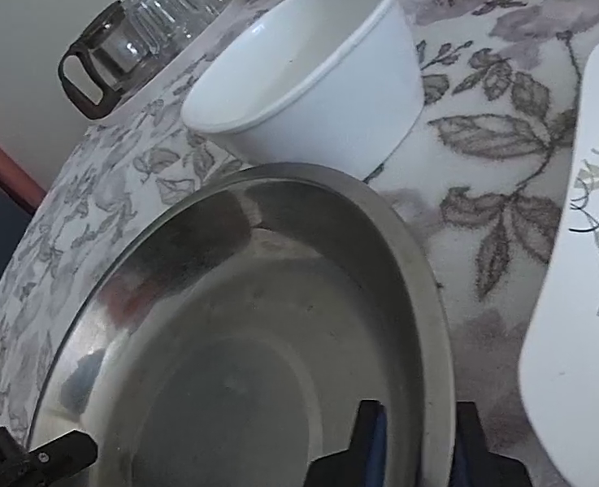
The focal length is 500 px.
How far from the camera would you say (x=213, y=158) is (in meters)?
0.332

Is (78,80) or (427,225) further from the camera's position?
(78,80)

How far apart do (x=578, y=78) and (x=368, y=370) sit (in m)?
0.149

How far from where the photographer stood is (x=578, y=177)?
127mm

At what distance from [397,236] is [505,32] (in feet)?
0.520

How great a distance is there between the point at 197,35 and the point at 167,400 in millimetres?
463

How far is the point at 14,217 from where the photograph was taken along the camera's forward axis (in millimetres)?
1347

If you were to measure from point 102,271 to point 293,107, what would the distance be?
0.232 m

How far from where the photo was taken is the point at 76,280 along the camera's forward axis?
14.91 inches

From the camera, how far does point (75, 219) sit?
47.1 cm

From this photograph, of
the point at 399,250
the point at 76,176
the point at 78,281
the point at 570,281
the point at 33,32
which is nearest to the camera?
the point at 570,281

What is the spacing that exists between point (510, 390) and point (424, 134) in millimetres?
128

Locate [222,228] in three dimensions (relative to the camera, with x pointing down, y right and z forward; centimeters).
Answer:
(-0.7, -3.6, 22.8)

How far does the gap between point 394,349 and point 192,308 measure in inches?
4.64

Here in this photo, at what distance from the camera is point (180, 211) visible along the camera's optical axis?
234 millimetres

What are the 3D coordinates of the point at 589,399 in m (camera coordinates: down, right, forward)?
(0.034, 0.063, 0.092)

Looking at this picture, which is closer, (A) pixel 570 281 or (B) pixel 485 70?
(A) pixel 570 281

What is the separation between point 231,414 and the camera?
0.191 meters

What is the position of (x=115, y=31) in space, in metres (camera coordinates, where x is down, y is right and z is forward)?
(-0.265, -0.244, 0.562)

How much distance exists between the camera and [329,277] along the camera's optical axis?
0.191 m

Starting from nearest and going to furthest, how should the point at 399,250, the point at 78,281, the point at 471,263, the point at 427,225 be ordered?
the point at 399,250 < the point at 471,263 < the point at 427,225 < the point at 78,281

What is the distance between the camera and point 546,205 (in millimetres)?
156

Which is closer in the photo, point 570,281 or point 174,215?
point 570,281
